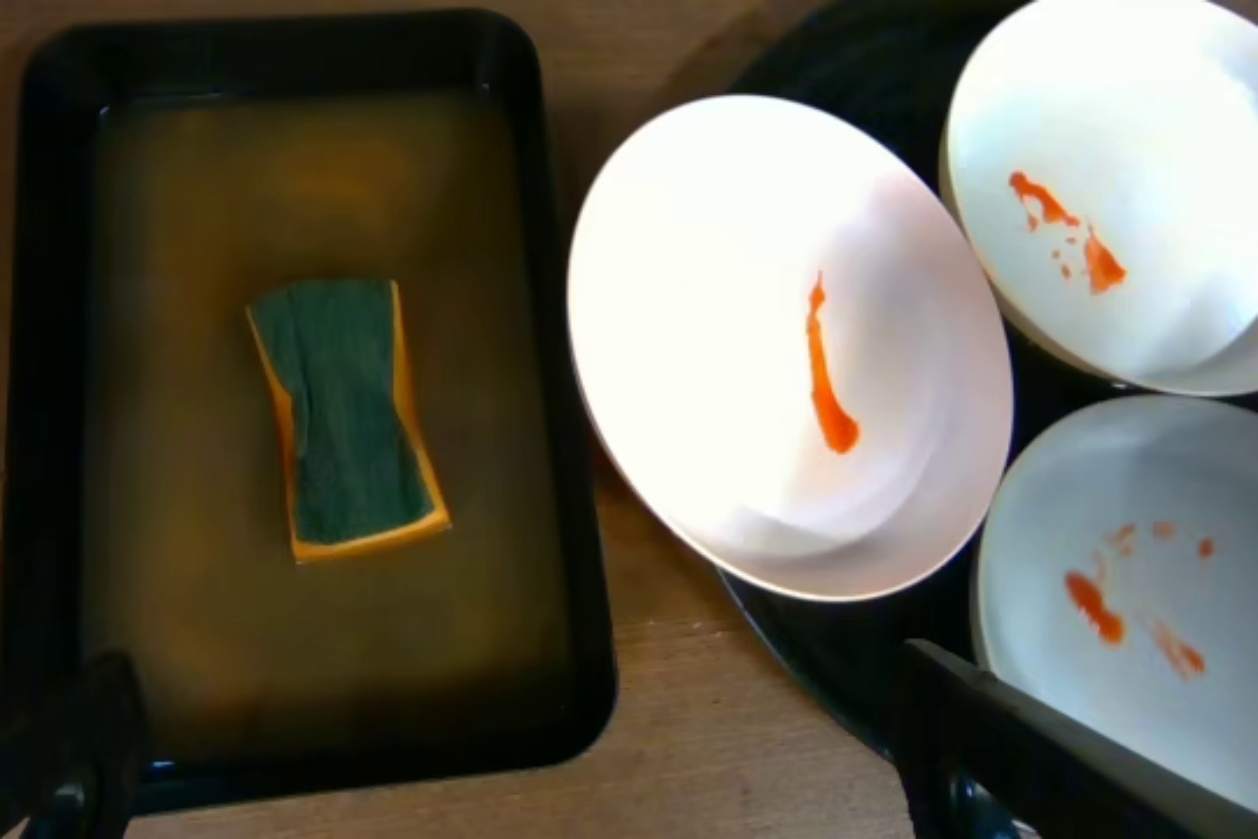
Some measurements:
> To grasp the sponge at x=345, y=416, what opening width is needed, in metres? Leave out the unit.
0.047
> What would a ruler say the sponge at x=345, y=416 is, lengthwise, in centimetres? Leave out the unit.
9.7
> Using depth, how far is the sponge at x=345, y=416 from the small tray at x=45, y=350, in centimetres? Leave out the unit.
11.1
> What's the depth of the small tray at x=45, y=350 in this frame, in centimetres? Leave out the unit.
26.6
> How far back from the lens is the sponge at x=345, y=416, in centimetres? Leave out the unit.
26.2
